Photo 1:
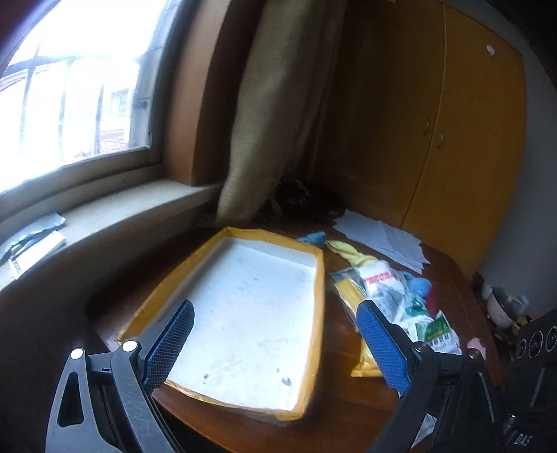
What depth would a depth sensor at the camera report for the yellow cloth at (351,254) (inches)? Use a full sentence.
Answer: From where the picture was taken, the yellow cloth at (351,254) is about 17.2 in away.
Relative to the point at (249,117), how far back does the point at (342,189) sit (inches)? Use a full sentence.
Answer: Measured from the camera, the point at (342,189) sits behind the point at (249,117) by 16.4 in.
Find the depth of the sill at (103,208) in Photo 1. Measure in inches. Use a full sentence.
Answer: The estimated depth of the sill at (103,208) in Photo 1 from the camera is 9.9 in.
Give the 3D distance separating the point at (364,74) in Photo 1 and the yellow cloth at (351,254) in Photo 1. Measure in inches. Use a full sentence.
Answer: The point at (364,74) in Photo 1 and the yellow cloth at (351,254) in Photo 1 sit about 25.4 in from each other.
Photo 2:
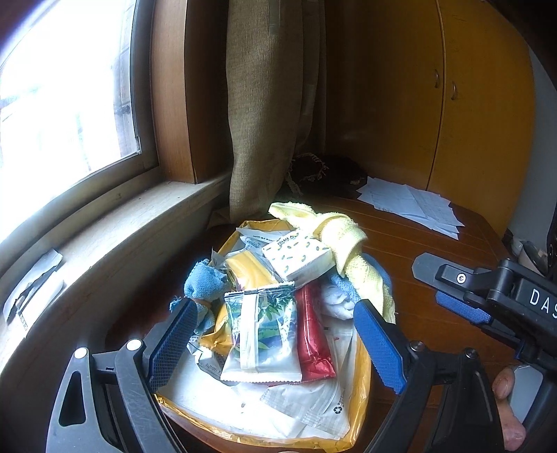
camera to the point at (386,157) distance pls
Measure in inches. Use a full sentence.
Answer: The point at (386,157) is at a depth of 24.3 in.
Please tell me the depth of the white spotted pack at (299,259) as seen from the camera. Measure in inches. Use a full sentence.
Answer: In this image, the depth of the white spotted pack at (299,259) is roughly 8.1 in.
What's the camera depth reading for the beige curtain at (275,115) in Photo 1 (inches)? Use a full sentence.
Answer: The z-distance from the camera to the beige curtain at (275,115) in Photo 1 is 13.9 in.
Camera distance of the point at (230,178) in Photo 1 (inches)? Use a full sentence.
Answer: The range from the camera to the point at (230,178) in Photo 1 is 15.4 in.
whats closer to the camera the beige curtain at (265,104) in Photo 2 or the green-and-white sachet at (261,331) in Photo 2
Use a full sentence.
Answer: The nearer to the camera, of the beige curtain at (265,104) in Photo 2 and the green-and-white sachet at (261,331) in Photo 2, is the green-and-white sachet.
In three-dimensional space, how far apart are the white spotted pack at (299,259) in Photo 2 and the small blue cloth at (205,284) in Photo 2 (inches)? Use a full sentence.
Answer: A string stretched from the white spotted pack at (299,259) in Photo 2 to the small blue cloth at (205,284) in Photo 2 would measure 3.7 in.
